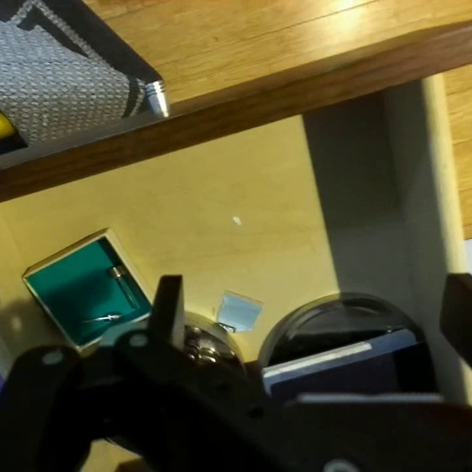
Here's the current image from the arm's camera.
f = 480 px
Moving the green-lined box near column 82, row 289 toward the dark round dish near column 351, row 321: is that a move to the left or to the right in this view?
right

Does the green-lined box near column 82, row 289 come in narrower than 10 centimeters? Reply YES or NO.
YES

